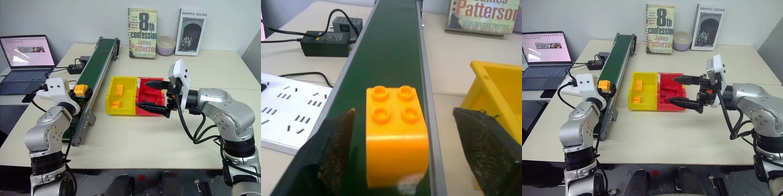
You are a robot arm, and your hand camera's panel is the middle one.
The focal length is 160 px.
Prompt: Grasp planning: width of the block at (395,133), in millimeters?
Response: Approximately 30 mm.

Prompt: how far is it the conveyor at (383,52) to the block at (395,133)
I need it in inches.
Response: Approximately 5.9 in.

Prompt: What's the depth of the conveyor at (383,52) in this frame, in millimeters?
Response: Approximately 207 mm.

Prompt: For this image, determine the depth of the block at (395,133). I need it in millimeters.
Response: Approximately 79 mm.

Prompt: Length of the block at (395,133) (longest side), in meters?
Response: Approximately 0.058 m.

